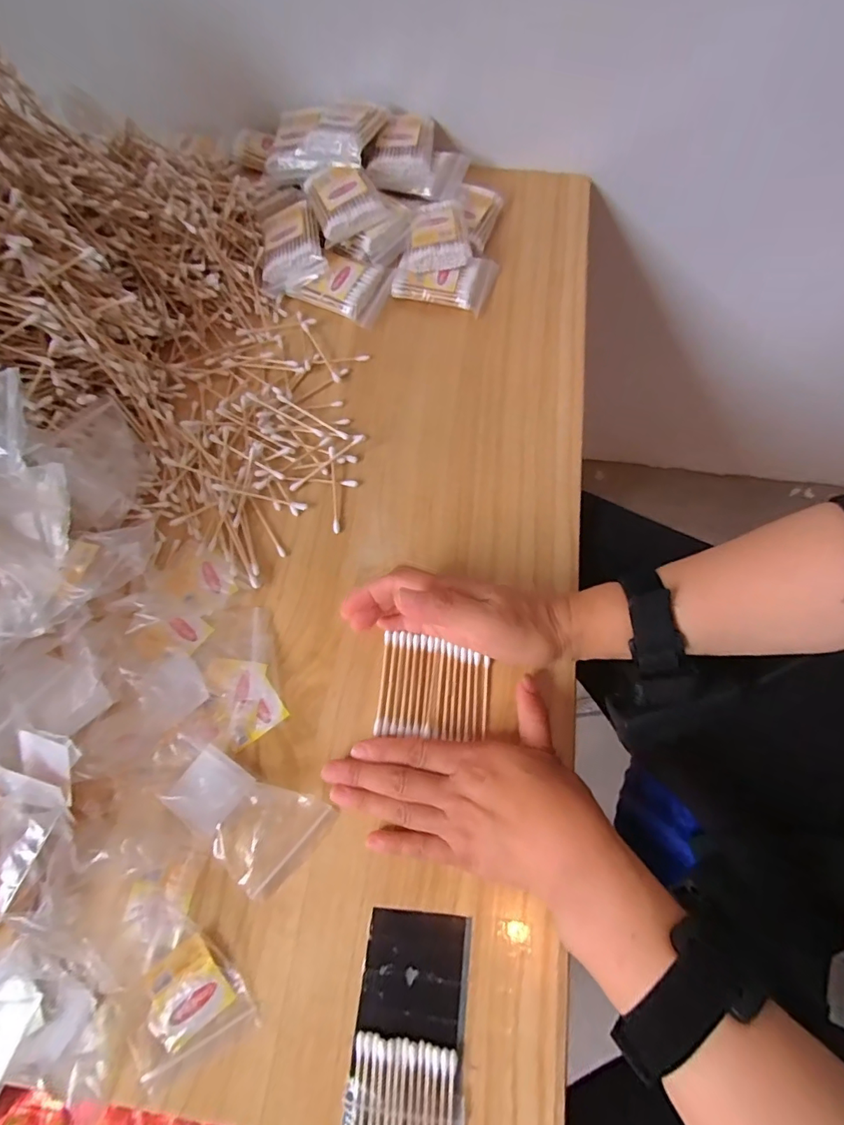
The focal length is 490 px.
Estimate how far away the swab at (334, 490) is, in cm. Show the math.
Edges: (333, 446), (337, 534)
Physical span ~ 6.9 cm
Span in pixels = sqrt((337 - 333)**2 + (534 - 446)**2) = 88 px
Distance from the camera = focal length * physical span / span in pixels = 490 * 6.9 / 88 = 38.4 cm
